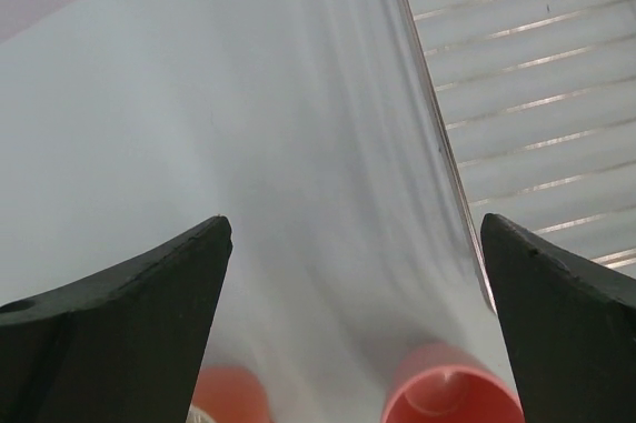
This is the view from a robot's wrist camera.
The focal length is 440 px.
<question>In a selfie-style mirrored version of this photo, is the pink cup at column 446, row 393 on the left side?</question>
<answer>yes</answer>
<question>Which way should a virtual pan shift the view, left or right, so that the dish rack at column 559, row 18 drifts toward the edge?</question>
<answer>left</answer>
